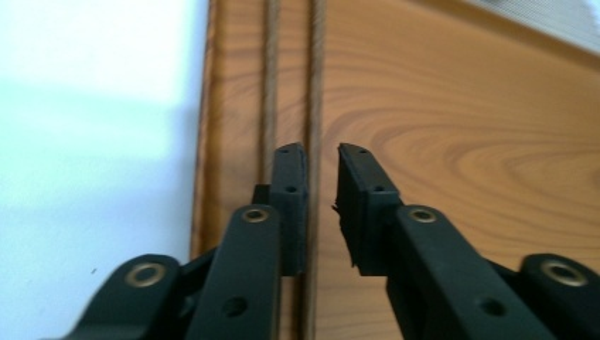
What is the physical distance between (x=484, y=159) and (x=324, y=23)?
0.119m

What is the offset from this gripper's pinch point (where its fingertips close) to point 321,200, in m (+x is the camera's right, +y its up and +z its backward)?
(-0.001, -0.010, -0.015)

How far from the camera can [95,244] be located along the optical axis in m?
0.096

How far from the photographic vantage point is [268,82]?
135mm

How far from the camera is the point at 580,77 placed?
0.269 m

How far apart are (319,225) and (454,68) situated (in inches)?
5.70

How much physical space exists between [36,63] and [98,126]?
0.029 meters

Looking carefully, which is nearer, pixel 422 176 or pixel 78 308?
pixel 78 308

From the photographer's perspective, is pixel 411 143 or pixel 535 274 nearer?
pixel 535 274

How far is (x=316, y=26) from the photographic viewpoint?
0.525 feet

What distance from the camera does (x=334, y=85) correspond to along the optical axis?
151 mm

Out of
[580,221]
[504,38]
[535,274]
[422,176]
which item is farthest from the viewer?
[504,38]

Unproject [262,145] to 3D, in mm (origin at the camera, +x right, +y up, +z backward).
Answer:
(-15, 10, -125)

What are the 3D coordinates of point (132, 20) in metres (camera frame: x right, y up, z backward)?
(-0.069, 0.062, -0.126)

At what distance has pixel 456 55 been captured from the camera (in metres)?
0.200

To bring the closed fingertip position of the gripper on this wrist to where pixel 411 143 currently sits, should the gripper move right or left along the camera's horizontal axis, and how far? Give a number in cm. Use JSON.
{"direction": "right", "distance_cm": 4.7}

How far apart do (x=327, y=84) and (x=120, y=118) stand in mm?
90

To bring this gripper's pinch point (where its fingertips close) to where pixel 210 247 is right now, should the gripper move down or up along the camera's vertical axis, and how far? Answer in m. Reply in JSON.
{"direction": "down", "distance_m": 0.024}

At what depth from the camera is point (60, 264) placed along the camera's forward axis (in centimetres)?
9.1

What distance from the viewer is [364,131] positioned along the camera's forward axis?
147mm

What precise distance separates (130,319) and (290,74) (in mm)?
118

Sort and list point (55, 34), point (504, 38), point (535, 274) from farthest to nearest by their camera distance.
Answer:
1. point (504, 38)
2. point (55, 34)
3. point (535, 274)

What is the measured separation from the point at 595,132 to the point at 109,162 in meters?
0.333

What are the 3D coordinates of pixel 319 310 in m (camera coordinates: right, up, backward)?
(0.007, -0.050, -0.110)

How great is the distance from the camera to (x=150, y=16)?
130 millimetres

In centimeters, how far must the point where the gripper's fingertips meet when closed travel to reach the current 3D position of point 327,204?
2.0

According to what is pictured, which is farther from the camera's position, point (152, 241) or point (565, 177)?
point (565, 177)
